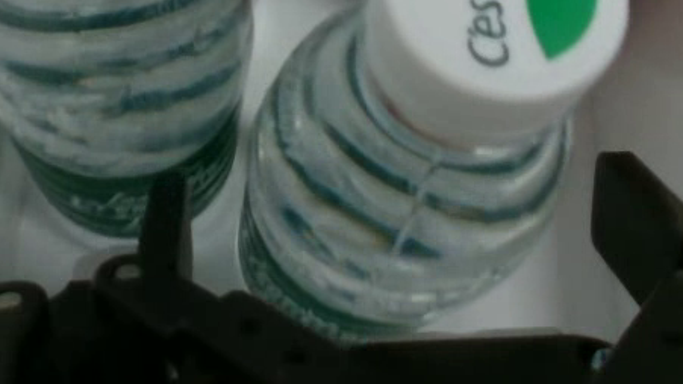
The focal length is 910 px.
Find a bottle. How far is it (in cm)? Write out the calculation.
Location: (409, 161)
Edges: (306, 40), (558, 187)
Size in pixels = sqrt((558 - 306)^2 + (187 - 40)^2) = 292 px
True size ≈ 4.9 cm
Distance from the camera = focal length * true size / size in pixels = 910 * 4.9 / 292 = 15.3 cm
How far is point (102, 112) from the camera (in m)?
0.18
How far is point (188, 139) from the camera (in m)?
0.20
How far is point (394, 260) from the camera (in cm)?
15.9
